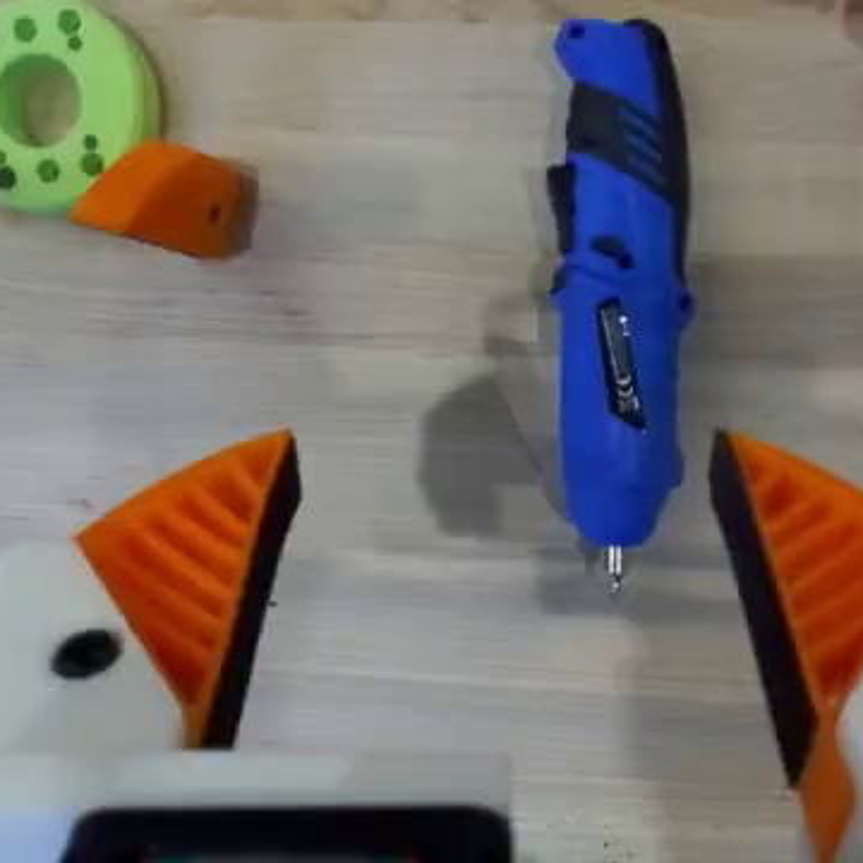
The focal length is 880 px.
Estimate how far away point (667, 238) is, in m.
0.332
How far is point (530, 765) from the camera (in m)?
0.390
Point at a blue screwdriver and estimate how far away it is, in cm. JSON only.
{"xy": [619, 183], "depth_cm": 32.9}
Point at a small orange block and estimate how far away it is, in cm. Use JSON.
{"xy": [166, 195], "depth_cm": 31.2}
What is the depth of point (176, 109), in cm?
37.4
